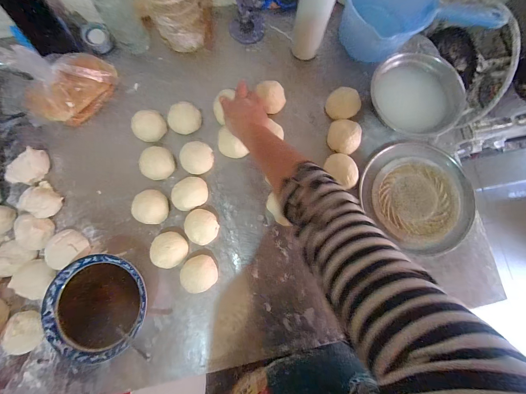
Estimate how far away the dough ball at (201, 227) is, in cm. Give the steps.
Opposite edges: (201, 208), (201, 245)
True size: about 7.5 cm
Apparent size = 245 - 208 = 37 px
Focal length: about 230 px
Depth = focal length * true size / apparent size = 230 * 7.5 / 37 = 46.6 cm
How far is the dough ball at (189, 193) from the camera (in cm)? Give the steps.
Opposite edges: (170, 194), (208, 194)
True size: about 7.7 cm
Apparent size = 208 - 170 = 38 px
Depth = focal length * true size / apparent size = 230 * 7.7 / 38 = 46.6 cm
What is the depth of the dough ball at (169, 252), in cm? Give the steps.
Opposite edges: (149, 250), (188, 250)
True size: about 7.7 cm
Apparent size = 188 - 149 = 39 px
Depth = focal length * true size / apparent size = 230 * 7.7 / 39 = 45.4 cm
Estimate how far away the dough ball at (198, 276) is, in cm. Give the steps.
Opposite edges: (198, 254), (198, 293)
True size: about 7.6 cm
Apparent size = 293 - 254 = 39 px
Depth = focal length * true size / apparent size = 230 * 7.6 / 39 = 44.8 cm
